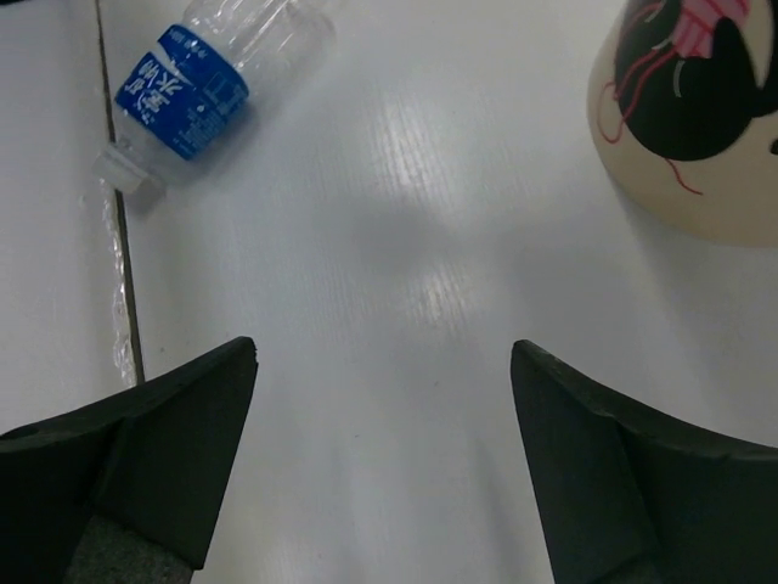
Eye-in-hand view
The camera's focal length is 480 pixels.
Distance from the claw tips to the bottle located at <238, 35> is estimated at 13.1 inches.
